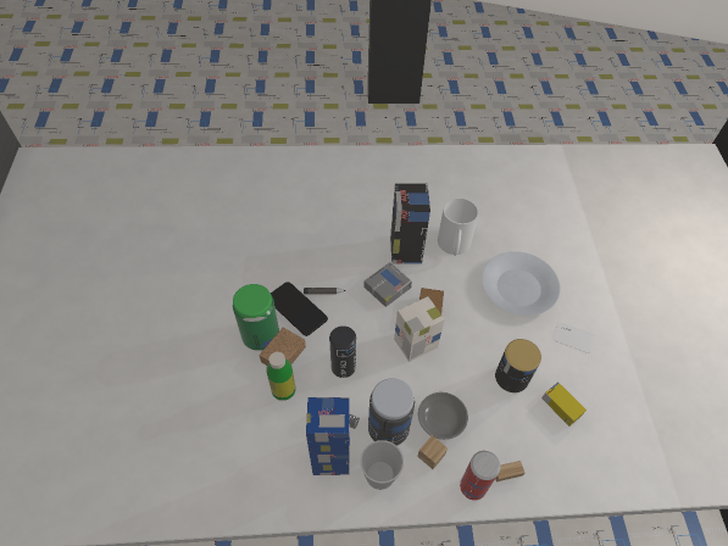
Can you tell how far the spot at pixel <281, 355> is from the camera? In cm, please. -> 115.5 centimetres
How far is the block located at <510, 471> located from the box located at <409, 223>? In cm, please. -> 56.2 centimetres
Estimate the camera's range to the box located at <409, 223>. In cm, please. -> 133.9 centimetres
distance camera the block located at <510, 471>
In cm, please. -> 114.4 centimetres
